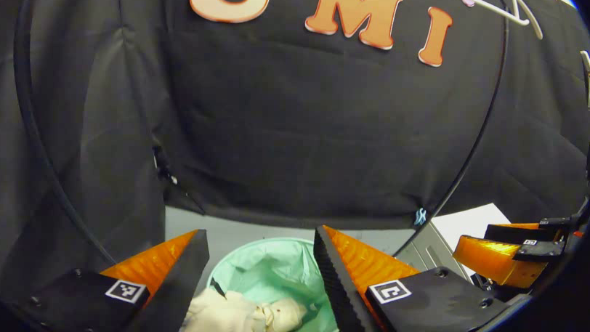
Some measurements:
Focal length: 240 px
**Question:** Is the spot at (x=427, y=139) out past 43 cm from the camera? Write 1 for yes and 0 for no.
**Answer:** 1

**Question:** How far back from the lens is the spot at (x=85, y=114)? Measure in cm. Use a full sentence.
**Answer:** Looking through the camera, the spot at (x=85, y=114) is about 44.7 cm away.

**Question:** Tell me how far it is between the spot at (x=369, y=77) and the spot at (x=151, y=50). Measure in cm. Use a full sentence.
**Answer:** A string stretched from the spot at (x=369, y=77) to the spot at (x=151, y=50) would measure 78.5 cm.

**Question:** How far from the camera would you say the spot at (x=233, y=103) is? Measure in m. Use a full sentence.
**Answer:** The z-distance from the camera to the spot at (x=233, y=103) is 0.761 m.

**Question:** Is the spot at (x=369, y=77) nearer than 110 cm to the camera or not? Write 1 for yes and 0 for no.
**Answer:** 1

